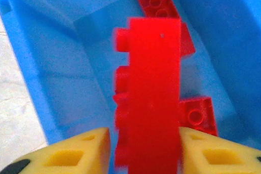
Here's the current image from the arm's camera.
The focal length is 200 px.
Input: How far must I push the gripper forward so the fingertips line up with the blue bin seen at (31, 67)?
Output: Roughly 42 mm ahead of the tips.
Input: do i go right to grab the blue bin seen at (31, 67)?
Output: No
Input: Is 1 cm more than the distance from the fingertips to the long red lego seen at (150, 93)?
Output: No
